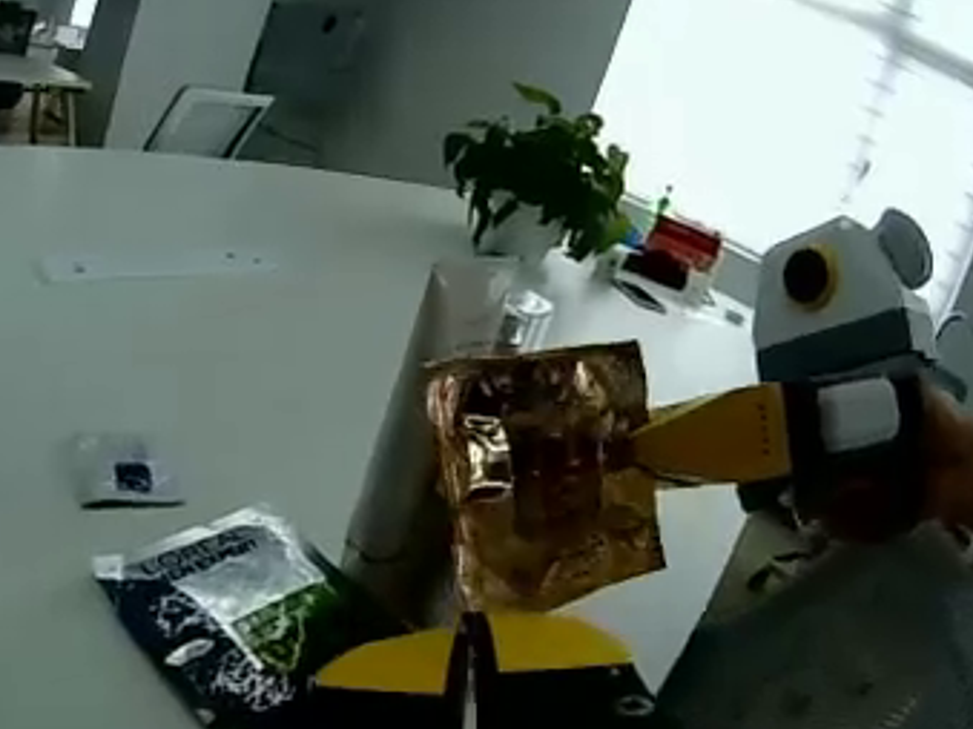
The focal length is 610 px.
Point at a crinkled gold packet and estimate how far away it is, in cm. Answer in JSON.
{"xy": [555, 509], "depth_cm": 14.1}
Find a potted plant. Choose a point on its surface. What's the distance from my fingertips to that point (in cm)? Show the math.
Where the fingertips would meet: at (431, 568), depth: about 12.4 cm
Potted plant: at (541, 185), depth: about 107.4 cm
Forward = object depth - fingertip depth = 107.4 - 12.4 = 95.0 cm
Right of the fingertips: about 18.0 cm
Down from the fingertips: about -32.2 cm
Straight-line distance = sqrt(forward^2 + right^2 + down^2) = sqrt(95.0^2 + 18.0^2 + (-32.2)^2) = 101.9 cm
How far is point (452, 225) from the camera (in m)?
1.32
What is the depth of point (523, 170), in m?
1.08
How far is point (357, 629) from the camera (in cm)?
27.1
